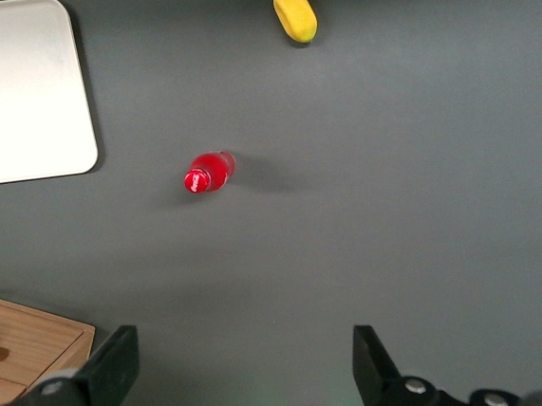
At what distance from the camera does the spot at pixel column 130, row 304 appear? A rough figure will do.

652mm

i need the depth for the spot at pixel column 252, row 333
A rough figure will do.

667mm

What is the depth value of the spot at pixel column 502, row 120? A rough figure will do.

596mm

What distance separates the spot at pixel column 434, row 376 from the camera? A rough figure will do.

695mm

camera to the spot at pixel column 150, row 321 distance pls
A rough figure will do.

659mm

